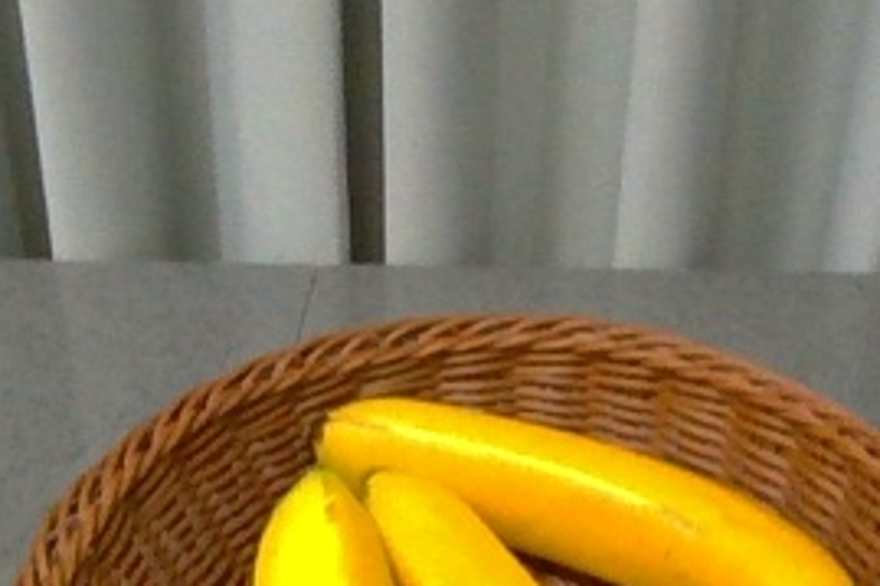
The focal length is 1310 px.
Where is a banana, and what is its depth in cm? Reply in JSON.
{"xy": [590, 505], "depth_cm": 39.8}
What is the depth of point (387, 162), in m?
0.650
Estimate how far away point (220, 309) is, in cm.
61.6
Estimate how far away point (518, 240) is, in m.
0.691
